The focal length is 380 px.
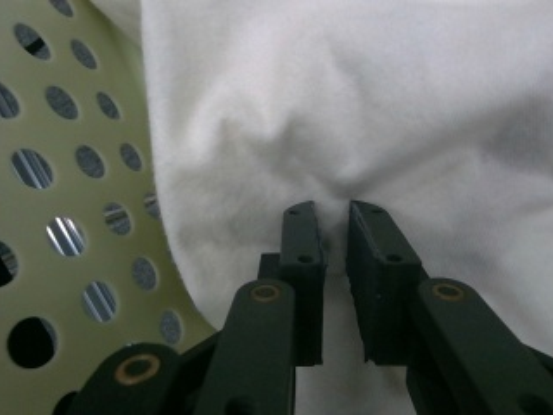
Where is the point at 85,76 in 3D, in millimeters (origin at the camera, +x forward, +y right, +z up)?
(103, -51, 35)

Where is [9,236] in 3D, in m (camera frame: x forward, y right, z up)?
(0.070, -0.048, -0.005)

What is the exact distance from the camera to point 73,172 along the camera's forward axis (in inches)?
3.48

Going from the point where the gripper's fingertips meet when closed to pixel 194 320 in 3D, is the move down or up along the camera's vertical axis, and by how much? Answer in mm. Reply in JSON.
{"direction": "down", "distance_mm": 24}

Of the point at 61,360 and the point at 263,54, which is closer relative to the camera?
the point at 61,360

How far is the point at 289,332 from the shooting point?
0.195 ft

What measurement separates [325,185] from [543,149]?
5.7 cm

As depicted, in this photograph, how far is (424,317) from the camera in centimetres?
6.4

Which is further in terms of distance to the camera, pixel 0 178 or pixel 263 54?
pixel 263 54

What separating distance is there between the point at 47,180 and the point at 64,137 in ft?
0.044

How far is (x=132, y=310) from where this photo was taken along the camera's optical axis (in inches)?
3.51

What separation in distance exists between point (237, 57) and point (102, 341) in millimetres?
73

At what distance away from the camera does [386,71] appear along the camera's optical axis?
0.111 meters

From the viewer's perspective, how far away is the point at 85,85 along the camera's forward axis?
102mm

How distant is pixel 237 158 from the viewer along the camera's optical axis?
0.097m

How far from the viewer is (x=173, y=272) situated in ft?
0.351

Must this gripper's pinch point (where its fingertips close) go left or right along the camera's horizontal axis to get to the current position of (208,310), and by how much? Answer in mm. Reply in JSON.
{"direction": "left", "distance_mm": 34}

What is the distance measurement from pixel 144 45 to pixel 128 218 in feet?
0.144

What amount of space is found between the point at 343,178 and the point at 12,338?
0.076m

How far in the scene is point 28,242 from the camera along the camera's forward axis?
0.240ft

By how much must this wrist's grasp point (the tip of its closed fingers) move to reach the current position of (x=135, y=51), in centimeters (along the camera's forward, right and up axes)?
(1.1, -6.2, 5.8)

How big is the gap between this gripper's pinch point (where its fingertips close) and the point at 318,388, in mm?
47

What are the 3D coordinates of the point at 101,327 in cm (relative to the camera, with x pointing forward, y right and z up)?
(8.0, -3.6, -2.5)

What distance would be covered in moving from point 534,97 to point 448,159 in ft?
0.125
